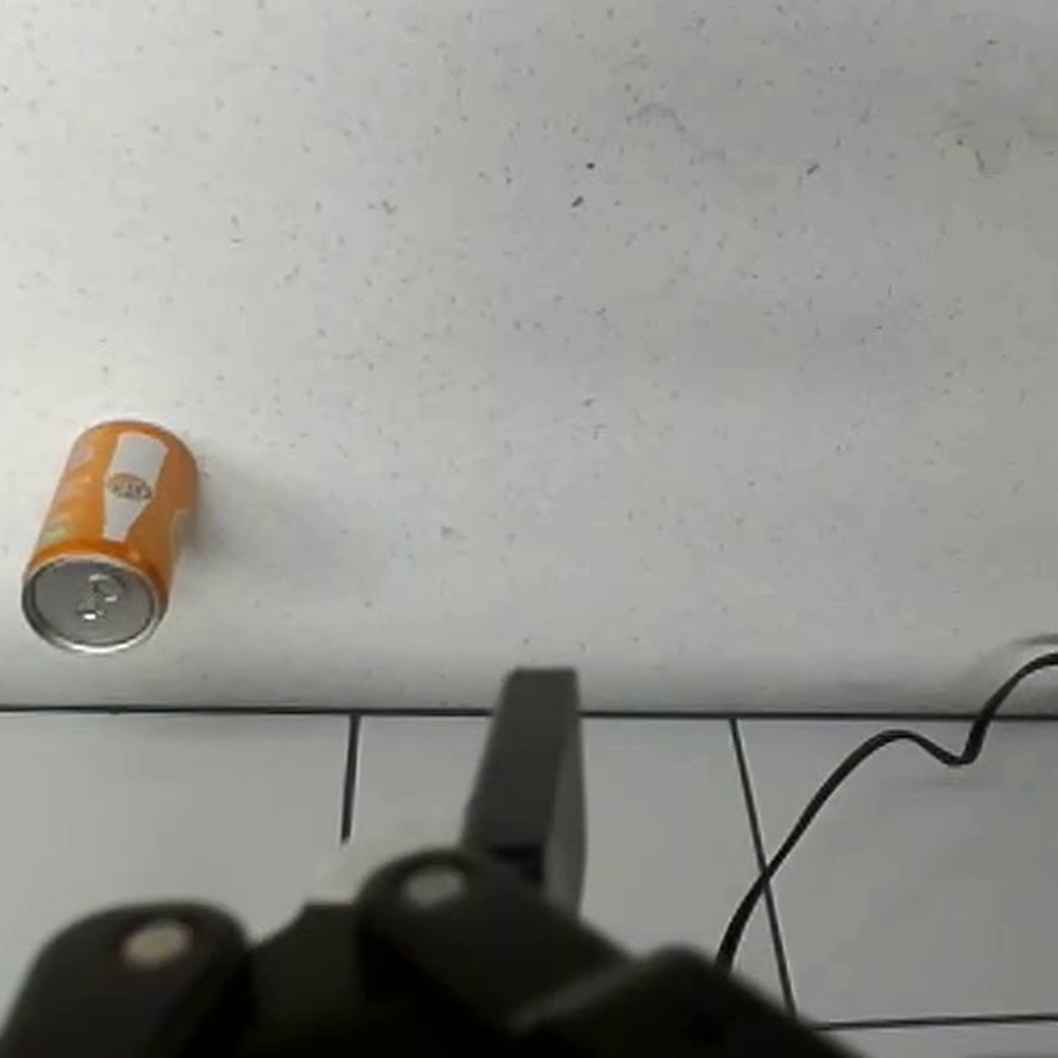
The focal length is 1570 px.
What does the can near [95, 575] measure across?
Somewhere near 55mm.
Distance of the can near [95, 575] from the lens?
The camera is 634mm from the can near [95, 575].
